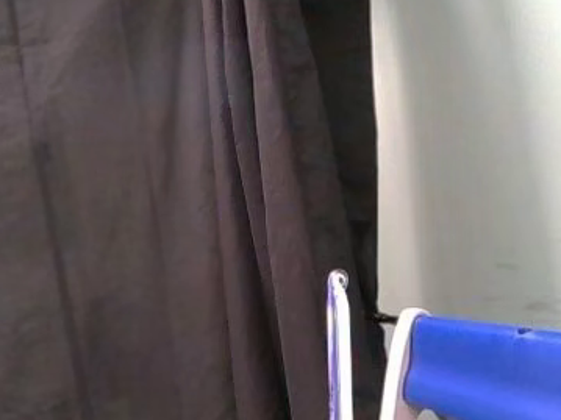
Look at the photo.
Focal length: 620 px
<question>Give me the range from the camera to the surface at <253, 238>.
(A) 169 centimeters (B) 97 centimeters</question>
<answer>B</answer>
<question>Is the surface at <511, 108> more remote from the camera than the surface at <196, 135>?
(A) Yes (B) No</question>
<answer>B</answer>
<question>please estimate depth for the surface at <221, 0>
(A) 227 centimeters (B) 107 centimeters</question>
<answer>B</answer>
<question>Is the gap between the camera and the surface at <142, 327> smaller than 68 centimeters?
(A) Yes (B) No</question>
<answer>B</answer>
